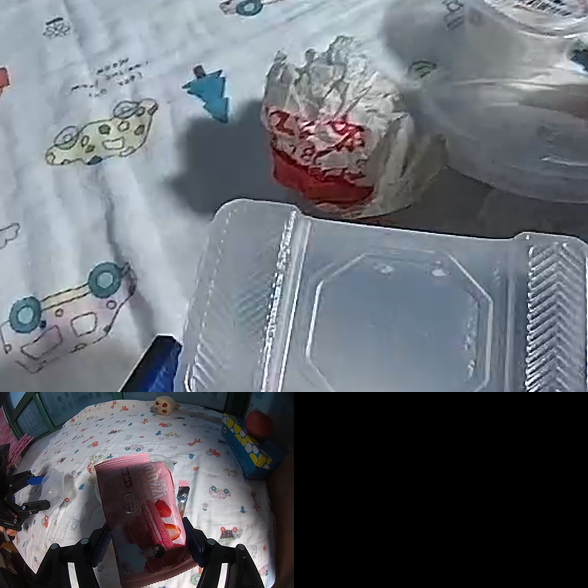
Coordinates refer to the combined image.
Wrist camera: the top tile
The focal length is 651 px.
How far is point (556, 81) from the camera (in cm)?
27.4
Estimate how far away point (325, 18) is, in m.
0.29
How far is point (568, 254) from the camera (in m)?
0.12
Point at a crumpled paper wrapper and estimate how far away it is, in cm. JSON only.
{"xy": [343, 131], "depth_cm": 19.5}
